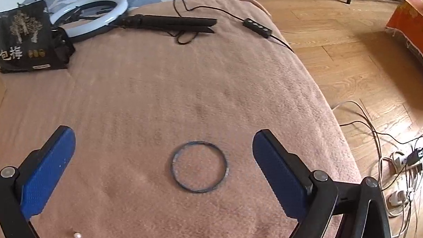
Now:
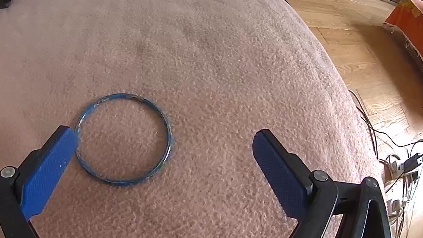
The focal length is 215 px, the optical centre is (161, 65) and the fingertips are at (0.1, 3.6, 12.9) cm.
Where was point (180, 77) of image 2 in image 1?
[227, 127]
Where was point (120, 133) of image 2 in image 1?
[199, 164]
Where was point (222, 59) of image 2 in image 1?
[250, 112]
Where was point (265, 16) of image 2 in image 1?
[276, 72]
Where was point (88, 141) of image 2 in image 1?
[181, 171]
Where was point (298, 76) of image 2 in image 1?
[298, 115]
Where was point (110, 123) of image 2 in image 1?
[192, 160]
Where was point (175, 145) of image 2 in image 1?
[230, 166]
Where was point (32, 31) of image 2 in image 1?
[109, 96]
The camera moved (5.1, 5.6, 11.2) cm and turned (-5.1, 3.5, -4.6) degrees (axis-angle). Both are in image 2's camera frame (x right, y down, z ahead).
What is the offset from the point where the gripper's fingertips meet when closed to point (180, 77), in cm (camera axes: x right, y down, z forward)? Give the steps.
Match in image 1: (227, 127)
Lens distortion: too large to triangulate
Estimated depth ≈ 17.7 cm
Right of the camera = (x - centre x) × depth / focal length = (180 - 161) × 17.7 / 215 = 1.6 cm
Down from the camera = (y - centre y) × depth / focal length = (77 - 65) × 17.7 / 215 = 1.0 cm
From the fingertips = (right, down, depth) - fingertips = (1.6, 1.0, 17.7) - (0.1, 3.6, 12.9) = (1.5, -2.6, 4.8) cm
Is that point where the fingertips would close? no
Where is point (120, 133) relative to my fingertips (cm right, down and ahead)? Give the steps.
Match in image 1: (199, 164)
Lens distortion: too large to triangulate
Estimated depth ≈ 14.4 cm
Right of the camera ≈ -2.9 cm
Down from the camera ≈ 4.8 cm
From the fingertips = (right, down, depth) - fingertips = (-2.9, 4.8, 14.4) - (0.1, 3.6, 12.9) = (-3.0, 1.2, 1.5) cm
Is that point where the fingertips would close? maybe
